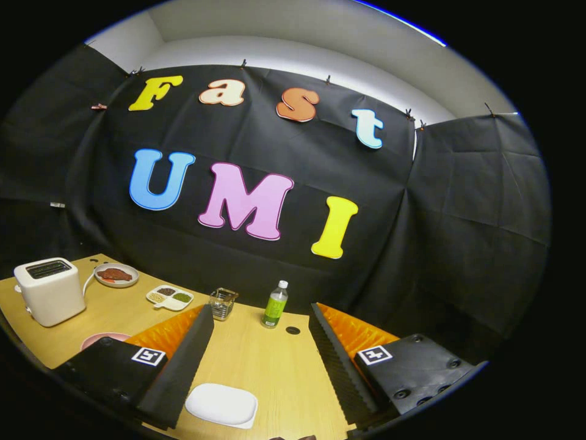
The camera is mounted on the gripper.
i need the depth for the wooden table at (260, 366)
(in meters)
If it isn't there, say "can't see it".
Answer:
0.383
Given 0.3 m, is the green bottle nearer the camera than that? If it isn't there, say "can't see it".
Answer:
no
